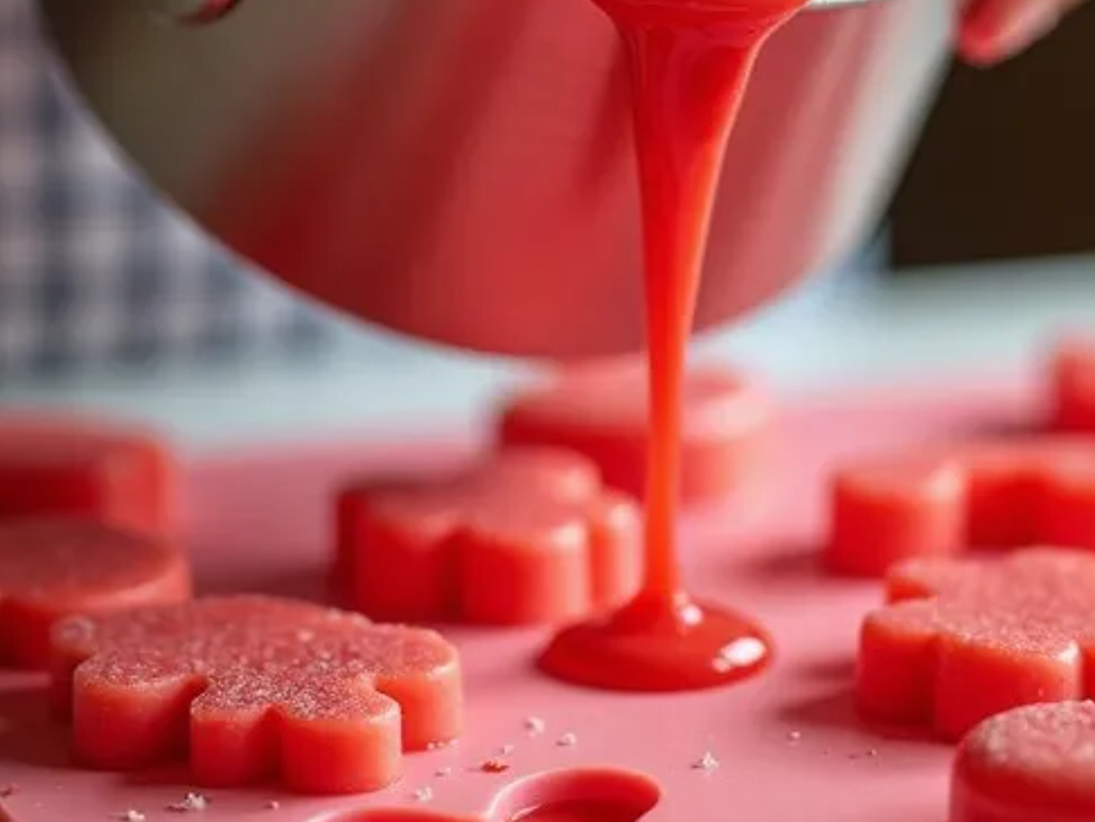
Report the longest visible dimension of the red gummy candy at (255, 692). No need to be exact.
Approximately 5 cm

